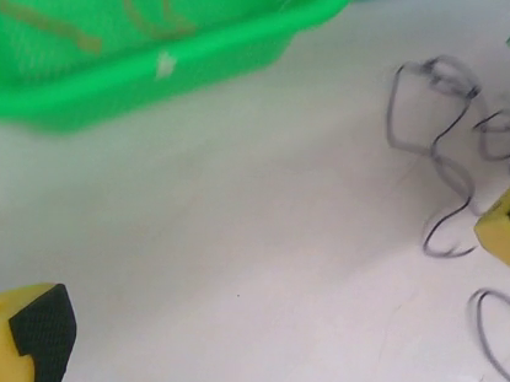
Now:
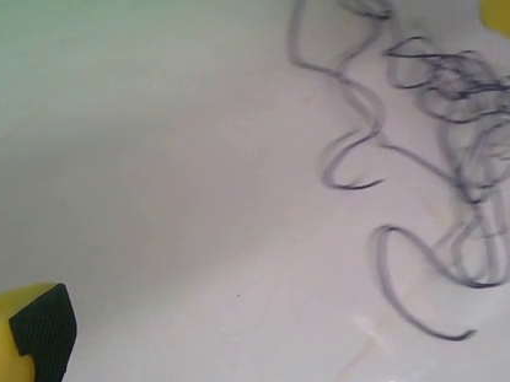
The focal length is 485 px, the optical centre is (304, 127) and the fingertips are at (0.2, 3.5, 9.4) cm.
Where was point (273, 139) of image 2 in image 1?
[375, 215]
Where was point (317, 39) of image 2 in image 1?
[410, 122]
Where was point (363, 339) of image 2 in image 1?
out of view
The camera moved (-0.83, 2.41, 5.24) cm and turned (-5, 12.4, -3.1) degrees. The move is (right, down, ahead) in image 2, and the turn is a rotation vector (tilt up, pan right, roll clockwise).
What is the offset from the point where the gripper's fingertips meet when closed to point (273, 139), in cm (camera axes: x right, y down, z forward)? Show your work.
Match in image 1: (375, 215)
Lens distortion: small
Corrected for the turn = (375, 215) rotated by (5, -12.4, 3.1) degrees = (266, 172)
Shift in y = 172 - 139 = 33 px
Pixels from centre = 172 - 127 = 45 px
Depth = (focal length × move down - pixels from centre × move ahead) / shift = (485 × 2.41 - 45 × 5.24) / 33 = (1168.85 - 235.8) / 33 = 933.05 / 33 = 28.3 cm
Right of the camera = (x - centre x) × depth / focal length = (273 - 304) × 28.3 / 485 = -1.8 cm
Down from the camera = (y - centre y) × depth / focal length = (139 - 127) × 28.3 / 485 = 0.7 cm
Offset = (right, down, depth) - fingertips = (-1.8, 0.7, 28.3) - (0.2, 3.5, 9.4) = (-2.0, -2.8, 18.9) cm
Would closing now pinch that exact spot? no
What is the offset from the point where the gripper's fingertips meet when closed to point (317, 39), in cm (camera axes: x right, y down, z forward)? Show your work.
Match in image 1: (410, 122)
Lens distortion: small
Corrected for the turn = (410, 122) rotated by (5, -12.4, 3.1) degrees = (305, 83)
Shift in y = 83 - 39 = 44 px
Pixels from centre = 83 - 127 = -44 px
Depth = (focal length × move down - pixels from centre × move ahead) / shift = (485 × 2.41 - (-44) × 5.24) / 44 = (1168.85 - (-230.56)) / 44 = 1399.41 / 44 = 31.8 cm
Right of the camera = (x - centre x) × depth / focal length = (317 - 304) × 31.8 / 485 = 0.9 cm
Down from the camera = (y - centre y) × depth / focal length = (39 - 127) × 31.8 / 485 = -5.8 cm
Offset = (right, down, depth) - fingertips = (0.9, -5.8, 31.8) - (0.2, 3.5, 9.4) = (0.7, -9.3, 22.4) cm
Would closing now pinch that exact spot? no
